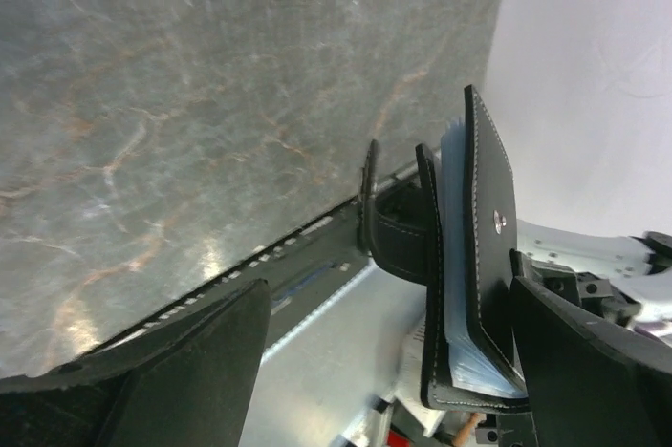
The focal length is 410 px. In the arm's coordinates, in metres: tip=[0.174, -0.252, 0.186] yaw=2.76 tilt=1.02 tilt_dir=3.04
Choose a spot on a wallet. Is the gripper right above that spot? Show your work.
Wallet: at (491, 210)
Going straight down, the gripper lands at: (113, 161)
Error right in the picture ≈ 0.036 m
Error up in the picture ≈ 0.018 m, ignoring height (the point only appears below the landing spot because of the viewpoint)
Picture right, in the arm's axes = (cos(yaw), sin(yaw)) = (cos(2.76), sin(2.76)) = (-0.928, 0.372)
Picture up, in the arm's axes = (-sin(yaw), cos(yaw)) = (-0.372, -0.928)
Move = error right * picture right + error up * picture up = 0.036 * (-0.928, 0.372) + 0.018 * (-0.372, -0.928) = (-0.040, -0.003) m
New position = tip + move = (0.174, -0.252) + (-0.040, -0.003) = (0.134, -0.255) m
Distance to move = sqrt((-0.040)^2 + (-0.003)^2) = 0.040 m
Lined up (within 0.02 m)? 0.040 >= 0.02, so no
